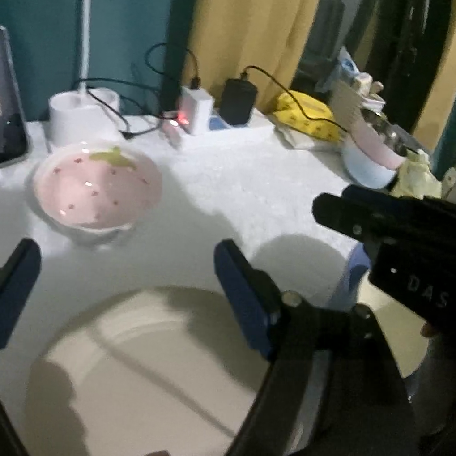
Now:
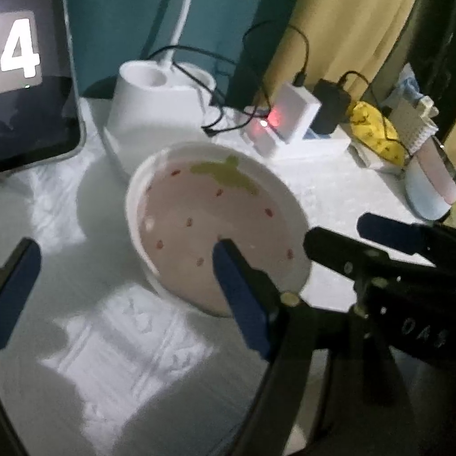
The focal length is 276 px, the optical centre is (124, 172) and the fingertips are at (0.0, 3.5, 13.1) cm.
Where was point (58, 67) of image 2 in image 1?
[11, 105]
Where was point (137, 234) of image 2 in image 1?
[50, 199]
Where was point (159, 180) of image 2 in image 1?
[65, 165]
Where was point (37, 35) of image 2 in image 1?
out of view
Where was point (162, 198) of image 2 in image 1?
[70, 176]
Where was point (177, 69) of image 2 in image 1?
[89, 94]
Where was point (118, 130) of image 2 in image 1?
[55, 140]
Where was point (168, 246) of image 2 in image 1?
[78, 207]
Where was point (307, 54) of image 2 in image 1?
[196, 62]
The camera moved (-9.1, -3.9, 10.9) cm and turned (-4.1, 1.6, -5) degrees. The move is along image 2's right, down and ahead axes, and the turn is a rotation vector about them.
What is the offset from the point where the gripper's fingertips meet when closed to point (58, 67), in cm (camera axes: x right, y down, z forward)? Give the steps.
Same point in image 1: (11, 105)
Lens distortion: too large to triangulate
Depth ~ 19.3 cm
Right of the camera ~ -5.0 cm
Down from the camera ~ -7.9 cm
Offset = (right, down, depth) - fingertips = (-5.0, -7.9, 19.3) - (0.0, 3.5, 13.1) = (-5.0, -11.4, 6.2) cm
Would the fingertips close on that exact spot? no
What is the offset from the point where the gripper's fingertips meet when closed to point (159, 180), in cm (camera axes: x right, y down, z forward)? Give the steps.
Same point in image 1: (65, 165)
Lens distortion: small
Corrected for the turn = (65, 165) rotated by (4.1, -1.6, 5) degrees = (58, 140)
Disparity in x = 58 - 159 = -101 px
Pixels from centre = 58 - 124 = -66 px
Depth = (focal length * move right - pixels from centre * move ahead) / disparity = (276 * (-9.1) - (-66) * 10.9) / (-101) = (-2511.6 - (-719.4)) / (-101) = -1792.2 / (-101) = 17.7 cm
Right of the camera = (x - centre x) * depth / focal length = (159 - 124) * 17.7 / 276 = 2.2 cm
Down from the camera = (y - centre y) * depth / focal length = (180 - 172) * 17.7 / 276 = 0.5 cm
Offset = (right, down, depth) - fingertips = (2.2, 0.5, 17.7) - (0.0, 3.5, 13.1) = (2.2, -3.0, 4.6) cm
Would the fingertips close on that exact spot? no
